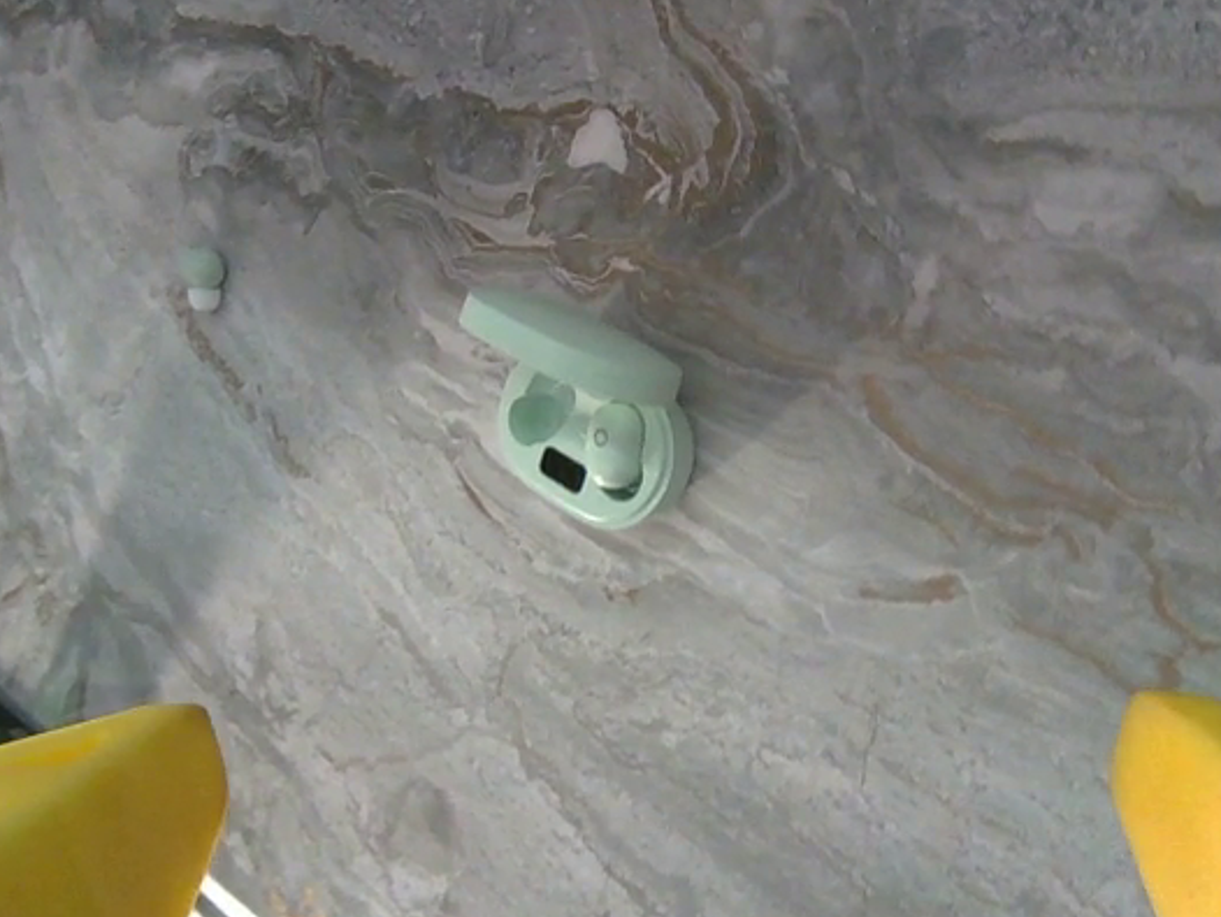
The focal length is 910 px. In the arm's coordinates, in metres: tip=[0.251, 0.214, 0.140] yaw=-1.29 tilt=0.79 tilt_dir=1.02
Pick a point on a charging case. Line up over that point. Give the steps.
Charging case: pixel (576, 365)
Where the gripper would land: (989, 611)
Error right in the picture ≈ -0.071 m
Error up in the picture ≈ 0.055 m
Picture right, in the arm's axes = (cos(yaw), sin(yaw)) = (cos(-1.29), sin(-1.29)) = (0.277, -0.961)
Picture up, in the arm's axes = (-sin(yaw), cos(yaw)) = (0.961, 0.277)
Move = error right × picture right + error up × picture up = -0.071 × (0.277, -0.961) + 0.055 × (0.961, 0.277) = (0.033, 0.083) m
New position = tip + move = (0.251, 0.214) + (0.033, 0.083) = (0.284, 0.297) m
Distance to move = √(0.033² + 0.083²) = 0.089 m
Already lined up (within 0.02 m)? 0.089 ≥ 0.02, so no
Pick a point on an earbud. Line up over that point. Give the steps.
Earbud: pixel (618, 428)
Where the gripper would land: (989, 611)
Error right in the picture ≈ -0.082 m
Error up in the picture ≈ 0.043 m
Picture right, in the arm's axes = (cos(yaw), sin(yaw)) = (cos(-1.29), sin(-1.29)) = (0.277, -0.961)
Picture up, in the arm's axes = (-sin(yaw), cos(yaw)) = (0.961, 0.277)
Move = error right × picture right + error up × picture up = -0.082 × (0.277, -0.961) + 0.043 × (0.961, 0.277) = (0.019, 0.091) m
New position = tip + move = (0.251, 0.214) + (0.019, 0.091) = (0.270, 0.305) m
Distance to move = √(0.019² + 0.091²) = 0.093 m
Already lined up (within 0.02 m)? 0.093 ≥ 0.02, so no
